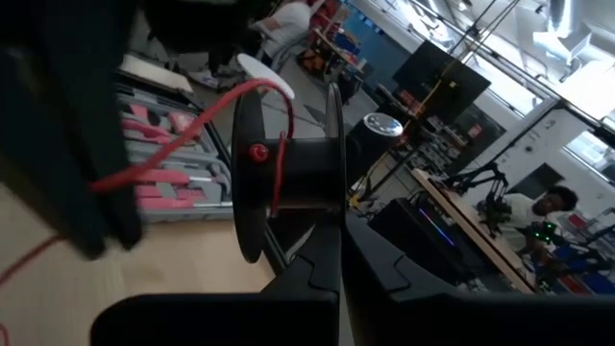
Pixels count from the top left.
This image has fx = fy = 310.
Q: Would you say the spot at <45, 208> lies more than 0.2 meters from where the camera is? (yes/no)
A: no
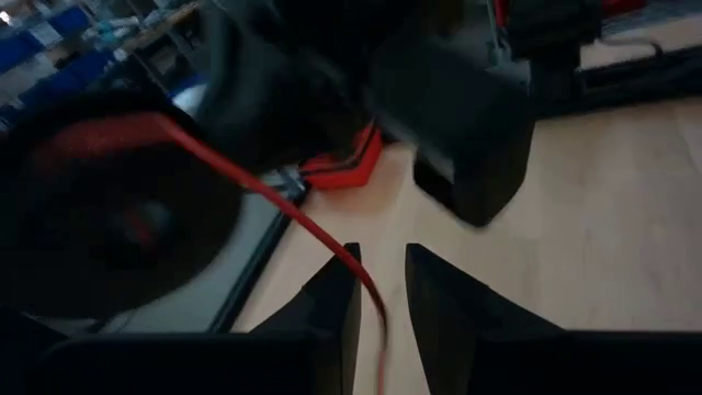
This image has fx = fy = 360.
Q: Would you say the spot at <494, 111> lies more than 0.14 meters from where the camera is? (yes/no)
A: no
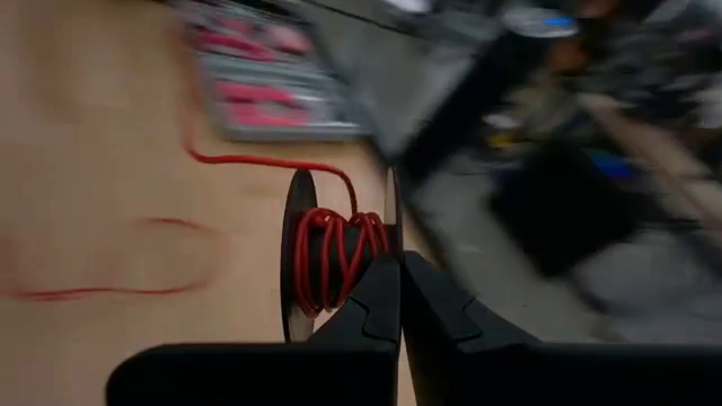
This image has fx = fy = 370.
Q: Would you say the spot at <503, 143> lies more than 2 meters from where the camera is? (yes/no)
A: yes
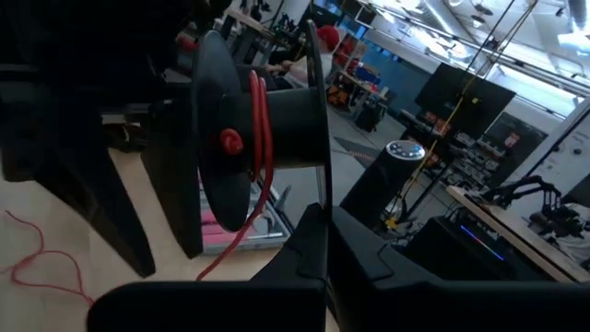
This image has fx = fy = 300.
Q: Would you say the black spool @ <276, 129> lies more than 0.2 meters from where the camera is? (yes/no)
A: no
